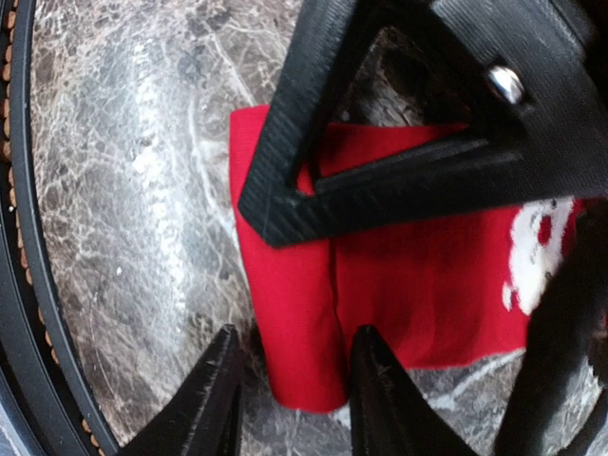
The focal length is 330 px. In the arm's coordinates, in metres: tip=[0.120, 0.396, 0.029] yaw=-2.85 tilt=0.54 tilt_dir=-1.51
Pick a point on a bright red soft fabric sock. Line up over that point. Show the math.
Bright red soft fabric sock: at (446, 285)
Going straight down, the gripper lands at: (297, 341)
Error right in the picture ≈ 0.051 m
Error up in the picture ≈ 0.010 m
Picture right, in the arm's axes = (cos(yaw), sin(yaw)) = (cos(-2.85), sin(-2.85)) = (-0.958, -0.287)
Picture up, in the arm's axes = (-sin(yaw), cos(yaw)) = (0.287, -0.958)
Move = error right × picture right + error up × picture up = 0.051 × (-0.958, -0.287) + 0.010 × (0.287, -0.958) = (-0.046, -0.024) m
Goal = tip + move = (0.120, 0.396) + (-0.046, -0.024) = (0.074, 0.372) m
Length of the move = √((-0.046)² + (-0.024)²) = 0.052 m
Lined up to begin with (within 0.02 m)? 0.052 ≥ 0.02, so no
